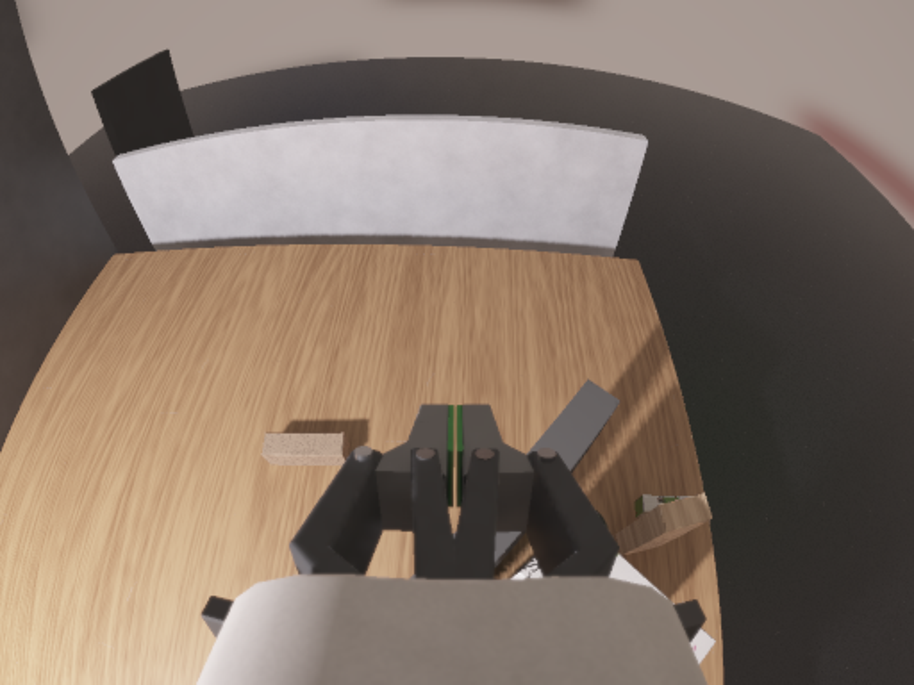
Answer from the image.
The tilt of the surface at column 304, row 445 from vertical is 89°.
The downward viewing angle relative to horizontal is 52°.
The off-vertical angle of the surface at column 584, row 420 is 90°.
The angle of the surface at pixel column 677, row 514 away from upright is 90°.
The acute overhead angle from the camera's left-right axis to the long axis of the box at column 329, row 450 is 4°.
